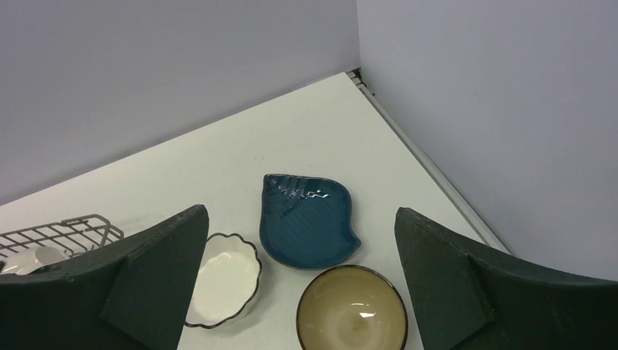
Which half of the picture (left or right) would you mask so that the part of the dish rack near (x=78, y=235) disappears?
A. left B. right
A
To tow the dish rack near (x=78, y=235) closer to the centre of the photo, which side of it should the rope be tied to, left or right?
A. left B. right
B
